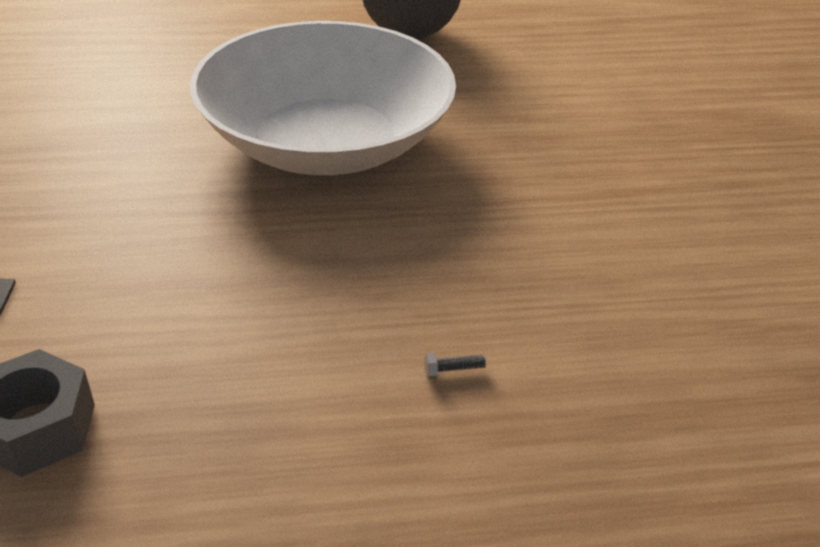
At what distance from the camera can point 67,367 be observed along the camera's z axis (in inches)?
13.11

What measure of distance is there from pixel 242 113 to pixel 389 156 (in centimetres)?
10.0

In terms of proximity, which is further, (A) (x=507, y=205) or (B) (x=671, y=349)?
(A) (x=507, y=205)

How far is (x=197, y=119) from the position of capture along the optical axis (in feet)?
1.661

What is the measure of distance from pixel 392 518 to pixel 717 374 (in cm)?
15.3

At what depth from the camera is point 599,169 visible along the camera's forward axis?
1.584 feet

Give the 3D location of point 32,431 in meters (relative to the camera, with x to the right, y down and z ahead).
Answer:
(-0.131, 0.055, 0.310)

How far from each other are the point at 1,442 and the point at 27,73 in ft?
0.999

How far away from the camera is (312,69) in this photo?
523 millimetres

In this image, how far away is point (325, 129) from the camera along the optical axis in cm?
49.5

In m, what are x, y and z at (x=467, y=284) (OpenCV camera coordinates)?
(0.026, 0.005, 0.408)

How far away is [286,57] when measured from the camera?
0.519 meters

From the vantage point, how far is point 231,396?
1.156ft

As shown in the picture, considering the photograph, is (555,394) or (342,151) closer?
(555,394)

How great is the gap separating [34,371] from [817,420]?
0.304 metres

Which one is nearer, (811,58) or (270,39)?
(270,39)

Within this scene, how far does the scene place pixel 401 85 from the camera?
0.510 metres
